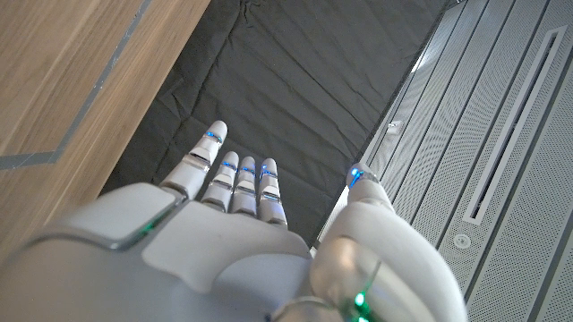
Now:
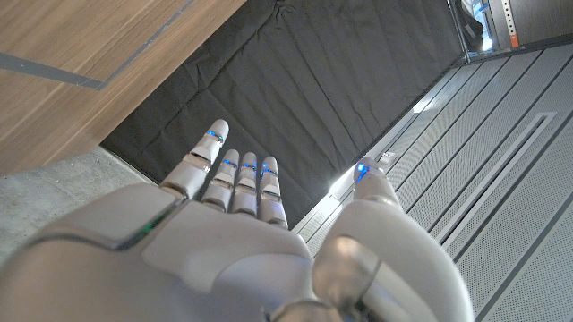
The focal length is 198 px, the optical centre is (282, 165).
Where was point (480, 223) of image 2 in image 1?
[517, 168]
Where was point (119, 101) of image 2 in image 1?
[91, 163]
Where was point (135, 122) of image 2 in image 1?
[123, 176]
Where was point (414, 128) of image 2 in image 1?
[414, 89]
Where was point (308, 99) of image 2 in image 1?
[301, 93]
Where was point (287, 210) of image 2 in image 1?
[308, 216]
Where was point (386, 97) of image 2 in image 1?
[382, 65]
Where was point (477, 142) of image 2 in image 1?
[486, 86]
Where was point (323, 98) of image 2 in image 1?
[317, 87]
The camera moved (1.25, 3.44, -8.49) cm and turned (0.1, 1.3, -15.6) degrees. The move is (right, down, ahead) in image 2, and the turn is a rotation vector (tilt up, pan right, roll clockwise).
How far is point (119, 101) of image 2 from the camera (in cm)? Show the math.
In image 1: (91, 163)
Lens distortion: small
Corrected for the turn = (91, 163) rotated by (-0.1, -1.3, 15.6) degrees = (90, 110)
Parallax in x = 90 − 119 = -29 px
Pixels from centre = 90 − 282 = -192 px
Depth = (focal length × move right − pixels from centre × move ahead) ÷ parallax = (198 × 1.25 − (-192) × (-8.49)) ÷ (-29) = (247.5 − 1630.08) ÷ (-29) = -1382.58 ÷ (-29) = 47.7 cm
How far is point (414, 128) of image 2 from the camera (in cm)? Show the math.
In image 1: (414, 89)
Lens distortion: small, but non-square pixels can throw off triangulation
Depth by eye ≈ 204.3 cm
